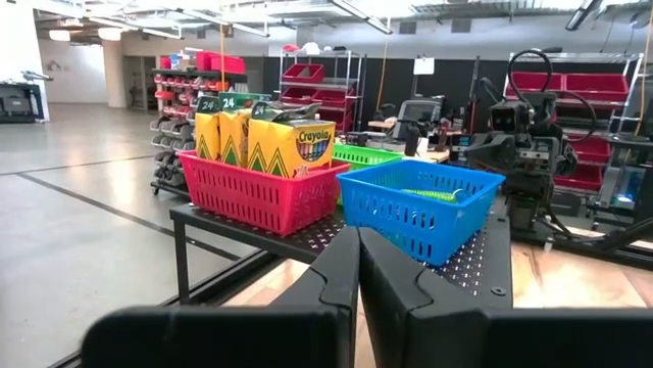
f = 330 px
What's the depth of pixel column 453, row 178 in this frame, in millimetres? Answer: 374
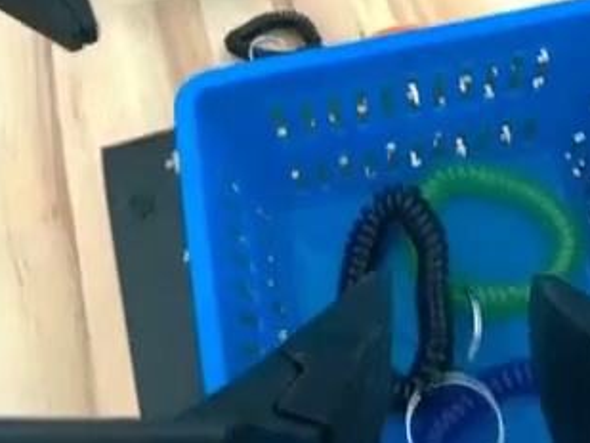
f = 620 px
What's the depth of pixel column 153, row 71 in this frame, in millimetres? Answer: 389
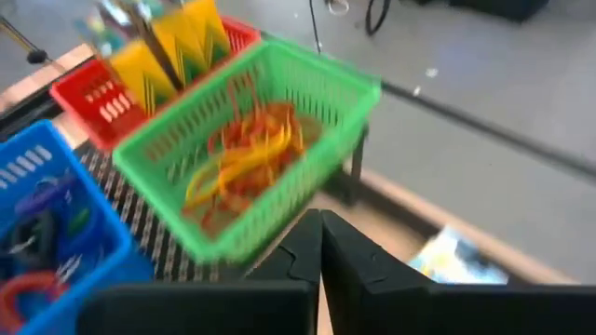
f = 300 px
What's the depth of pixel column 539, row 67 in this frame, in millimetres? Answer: 1573
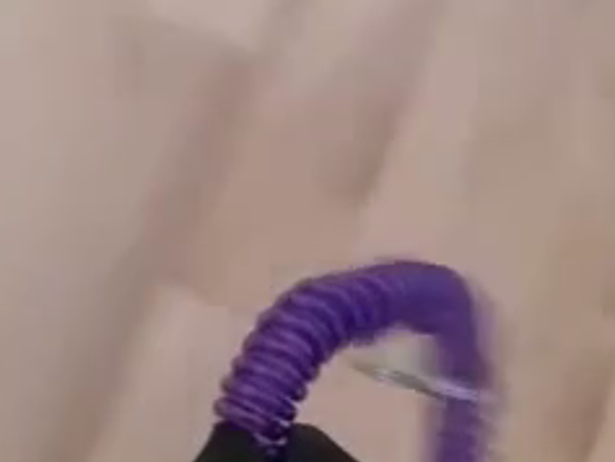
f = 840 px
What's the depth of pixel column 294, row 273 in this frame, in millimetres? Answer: 253
